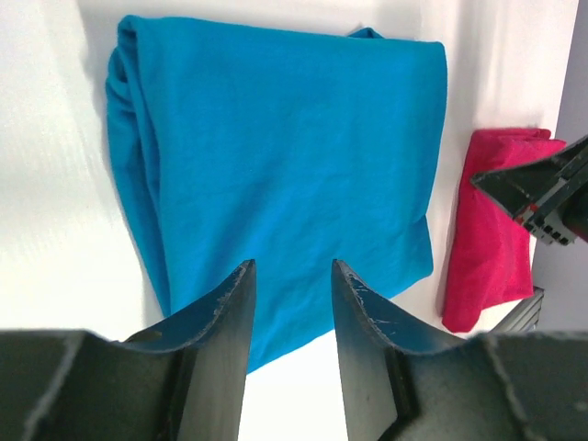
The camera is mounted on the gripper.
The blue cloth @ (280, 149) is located 0.082 meters from the end effector's fingertips.
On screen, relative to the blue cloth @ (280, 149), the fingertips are lower.
